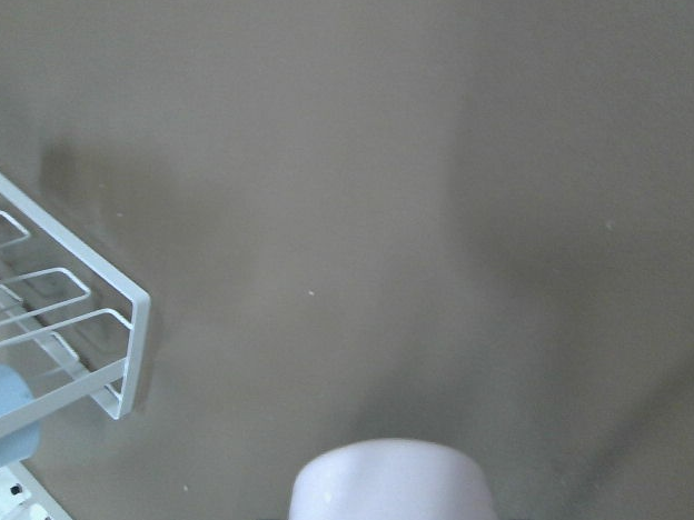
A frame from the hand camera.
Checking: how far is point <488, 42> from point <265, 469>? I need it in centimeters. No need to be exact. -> roughly 31 cm
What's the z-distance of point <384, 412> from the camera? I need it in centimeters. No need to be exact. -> roughly 30 cm
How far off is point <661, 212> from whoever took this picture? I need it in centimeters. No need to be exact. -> roughly 19 cm
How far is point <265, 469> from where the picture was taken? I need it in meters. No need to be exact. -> roughly 0.37 m
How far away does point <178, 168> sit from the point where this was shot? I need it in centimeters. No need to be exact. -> roughly 33 cm
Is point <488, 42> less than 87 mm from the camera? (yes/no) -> no
